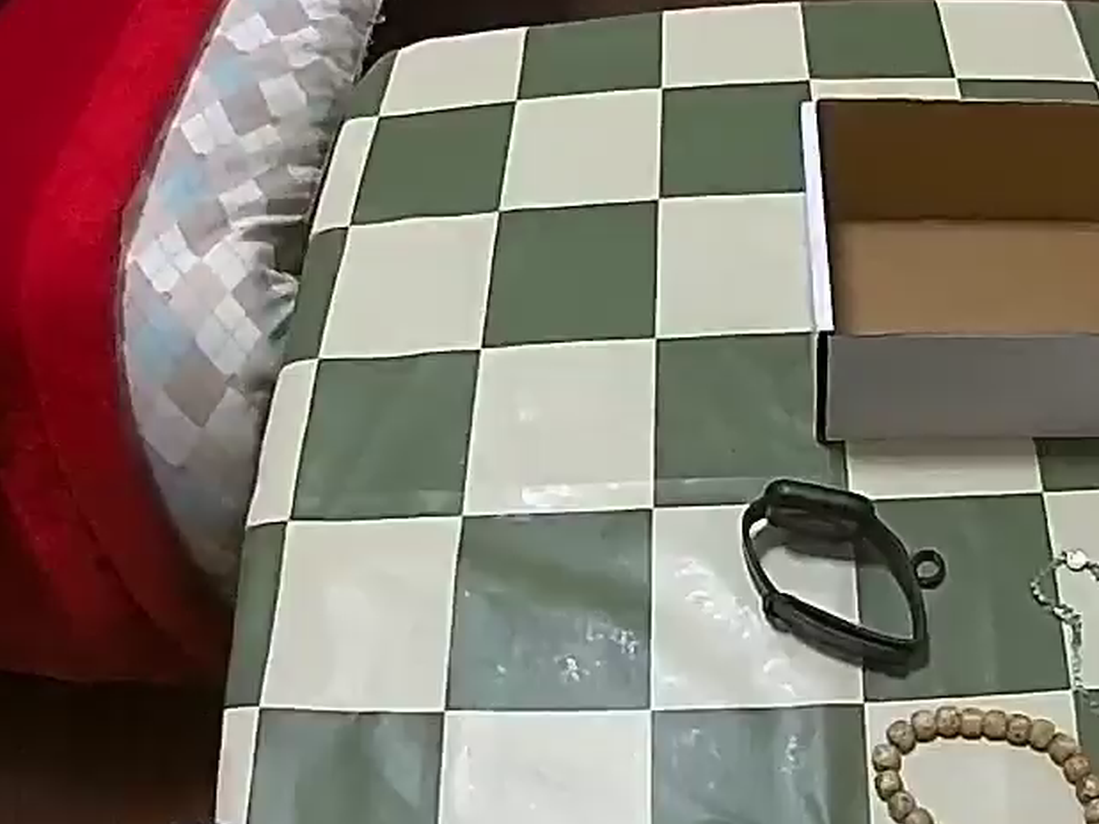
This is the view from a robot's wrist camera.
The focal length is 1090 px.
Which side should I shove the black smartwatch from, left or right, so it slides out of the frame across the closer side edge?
left

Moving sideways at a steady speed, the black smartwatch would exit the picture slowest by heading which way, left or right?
left

